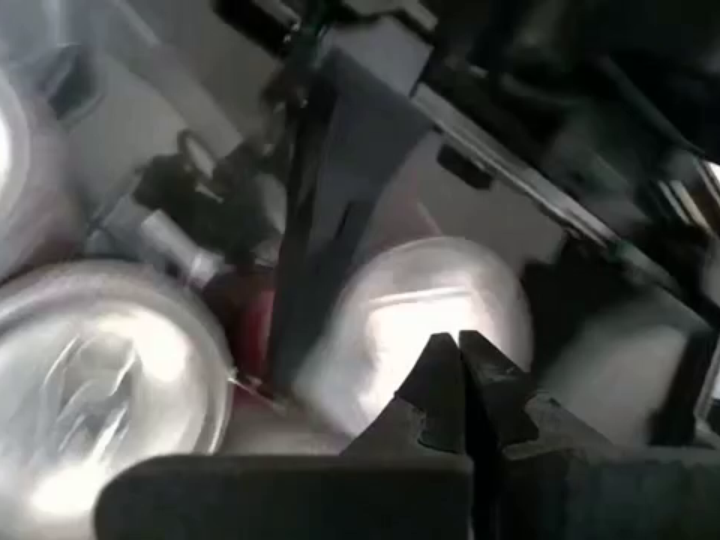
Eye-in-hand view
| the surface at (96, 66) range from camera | 0.22 m |
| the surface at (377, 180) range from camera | 0.12 m |
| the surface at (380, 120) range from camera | 0.11 m |
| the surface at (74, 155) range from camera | 0.22 m |
